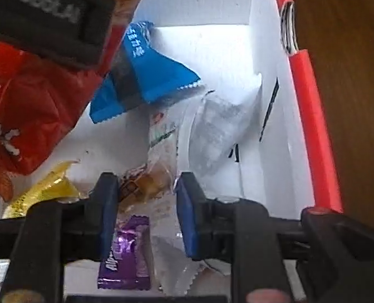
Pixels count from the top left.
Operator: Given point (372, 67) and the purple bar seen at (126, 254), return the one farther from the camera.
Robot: I think point (372, 67).
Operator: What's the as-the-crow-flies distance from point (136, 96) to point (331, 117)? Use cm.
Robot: Around 94.8 centimetres, point to point.
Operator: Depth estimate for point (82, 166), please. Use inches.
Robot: About 9.7 inches.
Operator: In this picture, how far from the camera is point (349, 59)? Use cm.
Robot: It's roughly 116.5 centimetres from the lens.
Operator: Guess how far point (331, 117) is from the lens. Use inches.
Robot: Looks like 42.5 inches.
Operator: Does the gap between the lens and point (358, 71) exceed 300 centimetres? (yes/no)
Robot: No
